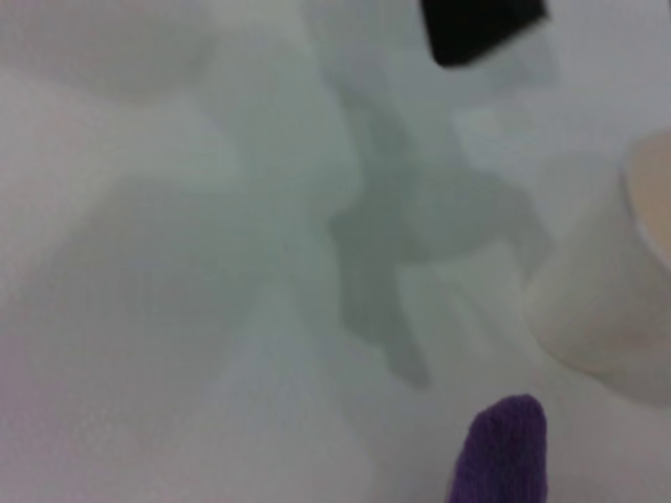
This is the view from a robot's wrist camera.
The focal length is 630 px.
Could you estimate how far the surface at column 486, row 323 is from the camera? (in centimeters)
25.4 centimeters

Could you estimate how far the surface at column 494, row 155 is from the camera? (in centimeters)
29.8 centimeters

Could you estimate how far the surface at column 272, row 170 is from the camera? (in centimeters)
26.2 centimeters

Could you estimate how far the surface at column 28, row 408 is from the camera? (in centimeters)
19.8 centimeters

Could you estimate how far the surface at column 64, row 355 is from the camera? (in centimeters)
20.8 centimeters

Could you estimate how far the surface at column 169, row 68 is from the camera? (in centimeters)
27.2 centimeters

